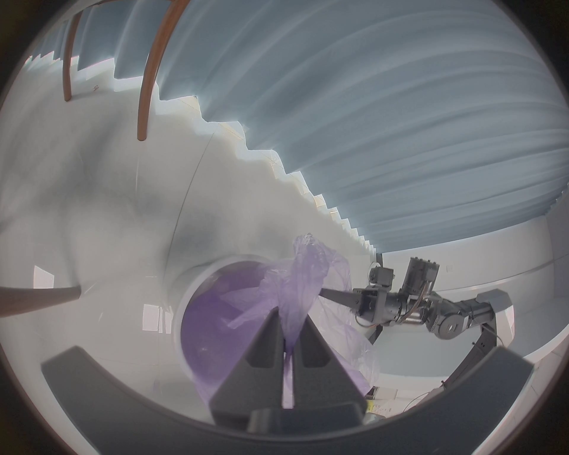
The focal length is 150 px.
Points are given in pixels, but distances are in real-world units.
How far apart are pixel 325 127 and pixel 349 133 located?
0.098 meters

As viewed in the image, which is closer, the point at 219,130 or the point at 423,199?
the point at 219,130

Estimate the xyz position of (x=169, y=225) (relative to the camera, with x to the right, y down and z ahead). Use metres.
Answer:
(-0.302, -0.007, 0.347)

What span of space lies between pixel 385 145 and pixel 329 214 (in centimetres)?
59.0

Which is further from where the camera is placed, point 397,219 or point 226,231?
point 397,219

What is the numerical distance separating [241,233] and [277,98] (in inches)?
18.66

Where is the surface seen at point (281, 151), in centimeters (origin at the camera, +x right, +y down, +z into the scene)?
(-1.1, -35.4, 66.3)

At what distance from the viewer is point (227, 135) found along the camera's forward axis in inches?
21.06

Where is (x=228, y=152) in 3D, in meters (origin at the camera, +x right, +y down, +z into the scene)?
(-0.210, -0.289, 0.530)

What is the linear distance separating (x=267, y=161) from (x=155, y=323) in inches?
28.56

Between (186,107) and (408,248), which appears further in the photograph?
(408,248)

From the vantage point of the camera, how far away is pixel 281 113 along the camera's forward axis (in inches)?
16.77

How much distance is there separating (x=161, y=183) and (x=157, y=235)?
0.142m

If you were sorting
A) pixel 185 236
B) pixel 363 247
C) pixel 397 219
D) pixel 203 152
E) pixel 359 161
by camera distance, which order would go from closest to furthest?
1. pixel 185 236
2. pixel 203 152
3. pixel 359 161
4. pixel 397 219
5. pixel 363 247

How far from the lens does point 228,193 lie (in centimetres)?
50.3

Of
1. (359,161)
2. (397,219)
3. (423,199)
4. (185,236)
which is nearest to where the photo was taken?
(185,236)

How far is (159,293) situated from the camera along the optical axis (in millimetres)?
295

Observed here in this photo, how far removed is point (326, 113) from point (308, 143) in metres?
0.144

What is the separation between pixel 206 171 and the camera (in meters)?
0.453

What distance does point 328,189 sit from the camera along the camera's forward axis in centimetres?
79.7

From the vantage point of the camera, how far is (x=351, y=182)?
706 millimetres

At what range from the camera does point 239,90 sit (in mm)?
352

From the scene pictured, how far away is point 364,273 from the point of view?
1.458m
